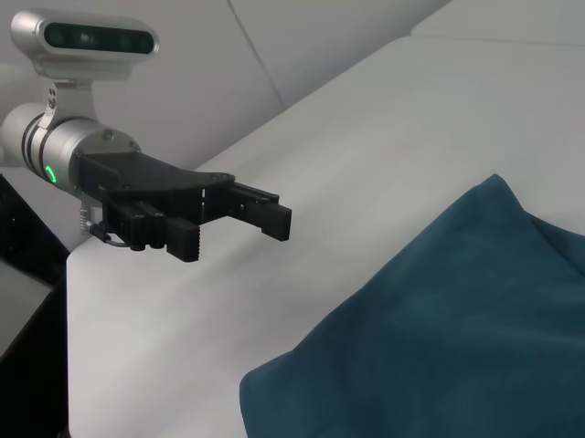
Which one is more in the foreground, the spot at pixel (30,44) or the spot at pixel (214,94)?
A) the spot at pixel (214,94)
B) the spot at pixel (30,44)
B)
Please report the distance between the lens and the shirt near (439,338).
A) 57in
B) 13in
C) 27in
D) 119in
B)
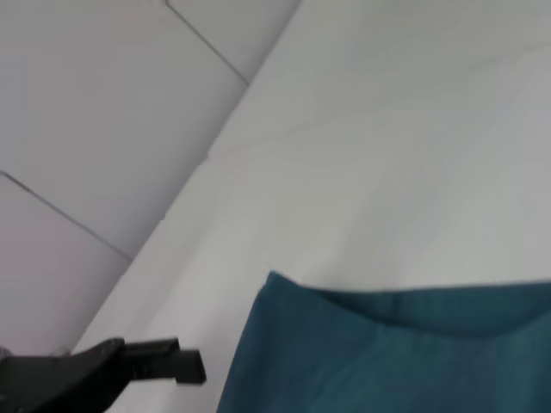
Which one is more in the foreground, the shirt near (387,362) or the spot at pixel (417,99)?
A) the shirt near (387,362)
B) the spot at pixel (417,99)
A)
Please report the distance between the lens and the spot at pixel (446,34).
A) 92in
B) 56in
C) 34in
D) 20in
D)
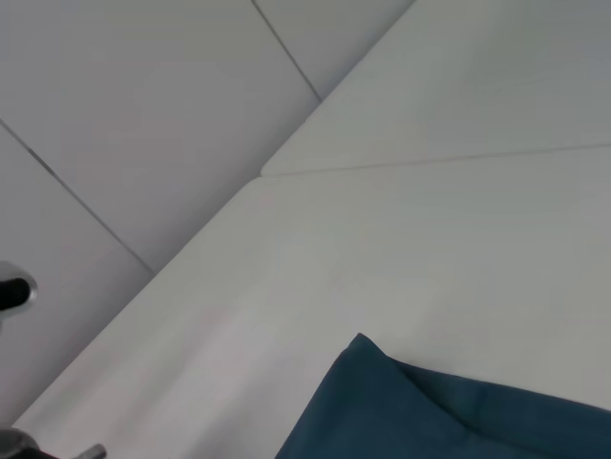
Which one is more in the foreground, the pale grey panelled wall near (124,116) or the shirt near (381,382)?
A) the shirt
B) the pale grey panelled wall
A)
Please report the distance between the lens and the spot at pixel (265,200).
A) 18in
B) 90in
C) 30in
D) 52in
C)
